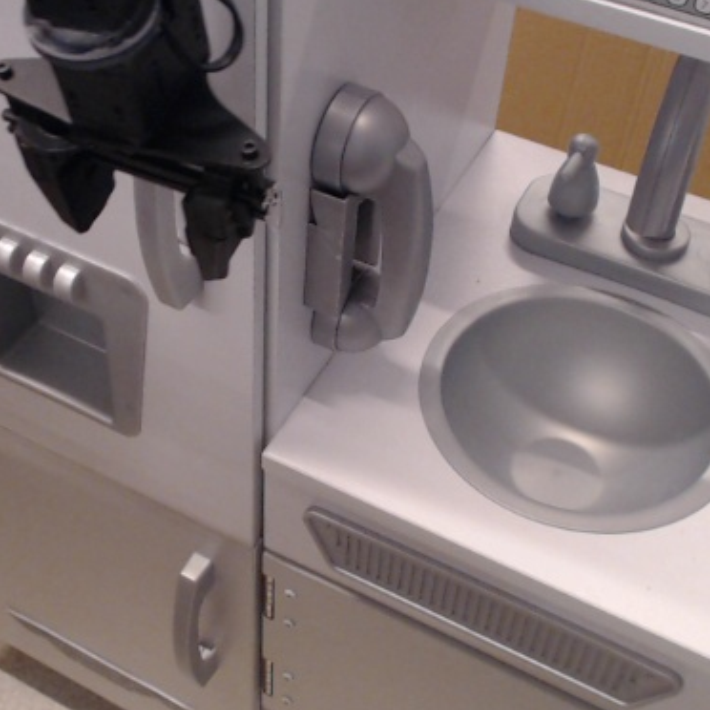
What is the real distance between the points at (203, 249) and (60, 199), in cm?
5.9
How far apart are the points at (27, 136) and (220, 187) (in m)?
0.07
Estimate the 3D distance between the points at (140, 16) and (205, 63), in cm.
5.2
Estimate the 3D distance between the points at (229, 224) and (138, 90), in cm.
5.6
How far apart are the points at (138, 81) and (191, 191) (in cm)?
4.6
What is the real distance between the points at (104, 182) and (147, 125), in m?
0.08
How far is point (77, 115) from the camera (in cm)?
36.4
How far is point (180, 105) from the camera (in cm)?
37.1
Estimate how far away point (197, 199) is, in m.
0.37
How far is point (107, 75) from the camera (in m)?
0.34
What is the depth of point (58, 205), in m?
0.42
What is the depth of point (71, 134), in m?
0.39
